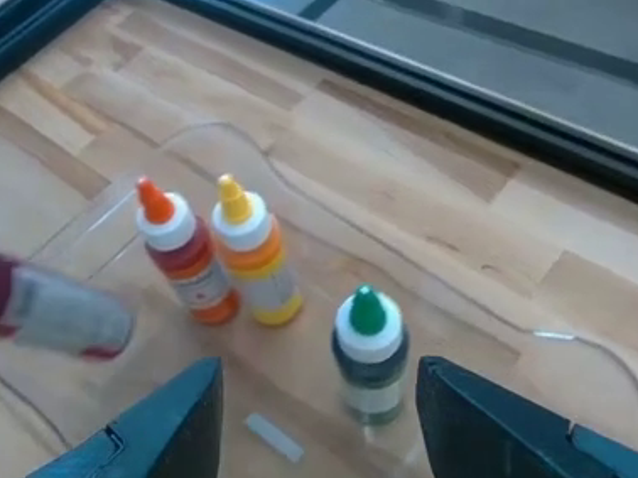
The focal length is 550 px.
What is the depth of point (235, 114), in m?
0.444
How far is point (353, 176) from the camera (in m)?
0.392
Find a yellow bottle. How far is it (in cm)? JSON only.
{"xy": [242, 220], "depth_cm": 26.3}
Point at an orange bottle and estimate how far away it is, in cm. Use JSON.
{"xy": [174, 230], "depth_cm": 27.4}
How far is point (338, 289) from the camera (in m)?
0.351
